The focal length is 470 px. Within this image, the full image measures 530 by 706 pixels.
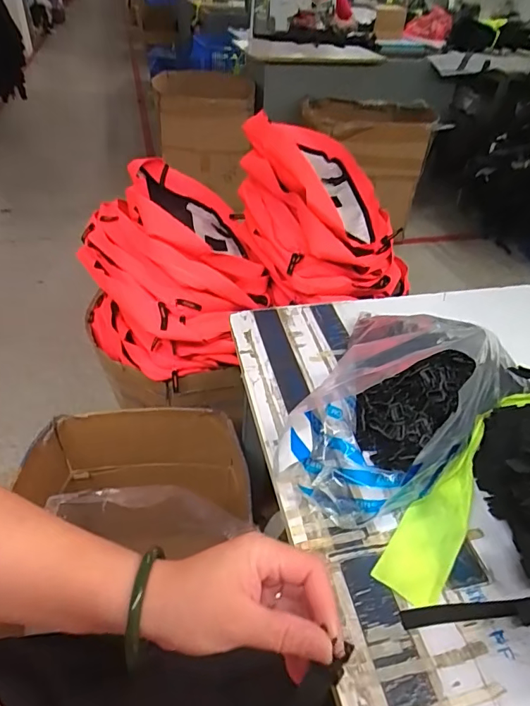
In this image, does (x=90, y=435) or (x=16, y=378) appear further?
(x=16, y=378)

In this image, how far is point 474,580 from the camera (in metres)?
0.435

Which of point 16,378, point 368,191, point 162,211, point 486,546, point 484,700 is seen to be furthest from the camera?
point 16,378

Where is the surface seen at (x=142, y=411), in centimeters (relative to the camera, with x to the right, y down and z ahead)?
(-25.1, 12.1, 96.2)

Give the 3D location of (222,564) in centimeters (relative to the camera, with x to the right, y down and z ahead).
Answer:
(-2.6, 13.0, 28.7)

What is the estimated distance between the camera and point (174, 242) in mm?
871

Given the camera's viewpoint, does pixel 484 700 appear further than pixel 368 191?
No

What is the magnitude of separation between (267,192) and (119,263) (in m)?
0.342

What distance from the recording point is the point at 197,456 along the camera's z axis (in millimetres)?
1097

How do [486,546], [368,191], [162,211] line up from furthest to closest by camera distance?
[368,191], [162,211], [486,546]

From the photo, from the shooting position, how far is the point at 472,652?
1.278ft

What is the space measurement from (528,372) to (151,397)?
73.3 centimetres

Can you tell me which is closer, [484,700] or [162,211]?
[484,700]

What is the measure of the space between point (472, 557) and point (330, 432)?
18.3cm

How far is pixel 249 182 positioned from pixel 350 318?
446mm

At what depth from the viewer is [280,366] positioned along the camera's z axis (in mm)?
654

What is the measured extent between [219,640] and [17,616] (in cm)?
12.7

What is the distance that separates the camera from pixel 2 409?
1728 millimetres

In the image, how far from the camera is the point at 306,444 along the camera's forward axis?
503mm

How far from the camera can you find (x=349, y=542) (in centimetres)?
45.6

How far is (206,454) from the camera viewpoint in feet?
3.574

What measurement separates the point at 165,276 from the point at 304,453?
0.499 m

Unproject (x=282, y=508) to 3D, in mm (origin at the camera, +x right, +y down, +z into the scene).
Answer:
(18, 159, 478)
